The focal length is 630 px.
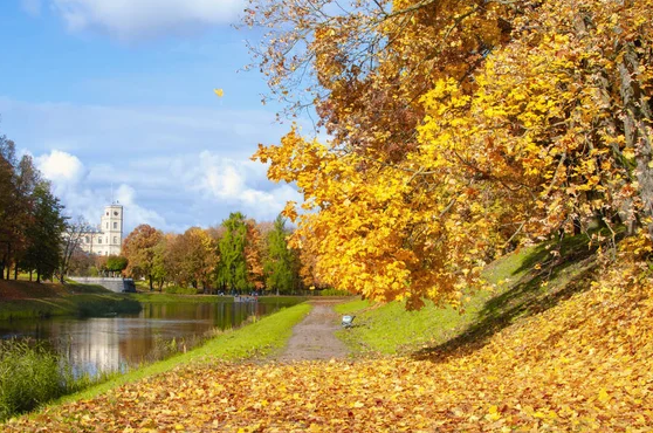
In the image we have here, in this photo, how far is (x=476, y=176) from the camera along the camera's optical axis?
31.0 feet

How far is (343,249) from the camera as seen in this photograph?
402 inches

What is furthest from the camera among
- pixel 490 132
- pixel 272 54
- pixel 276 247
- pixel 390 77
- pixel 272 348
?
pixel 276 247

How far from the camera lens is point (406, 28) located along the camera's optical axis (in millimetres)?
12692

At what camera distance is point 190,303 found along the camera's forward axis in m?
71.6

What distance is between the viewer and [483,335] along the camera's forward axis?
1456 cm

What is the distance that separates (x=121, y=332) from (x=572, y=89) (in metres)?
29.6

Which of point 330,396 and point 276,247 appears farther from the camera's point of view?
point 276,247

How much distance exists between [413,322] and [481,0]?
11925 millimetres

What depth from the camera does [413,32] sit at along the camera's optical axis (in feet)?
42.7

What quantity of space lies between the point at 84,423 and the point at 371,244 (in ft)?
15.9

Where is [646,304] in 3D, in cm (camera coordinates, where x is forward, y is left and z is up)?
(960, -490, -135)

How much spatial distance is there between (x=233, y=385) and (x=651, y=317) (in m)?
6.76

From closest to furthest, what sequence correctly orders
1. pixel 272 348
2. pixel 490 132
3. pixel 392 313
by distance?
pixel 490 132 < pixel 272 348 < pixel 392 313

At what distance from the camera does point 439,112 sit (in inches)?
405

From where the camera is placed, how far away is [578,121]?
9248 mm

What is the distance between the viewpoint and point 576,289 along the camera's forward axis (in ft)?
45.4

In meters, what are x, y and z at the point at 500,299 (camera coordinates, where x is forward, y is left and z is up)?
(18.36, -5.08, -2.41)

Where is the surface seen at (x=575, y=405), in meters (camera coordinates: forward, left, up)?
(7.07, -2.81, -2.13)

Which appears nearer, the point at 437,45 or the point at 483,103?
the point at 483,103

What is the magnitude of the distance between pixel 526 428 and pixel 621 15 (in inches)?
235

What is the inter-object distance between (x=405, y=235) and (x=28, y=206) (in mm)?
49894
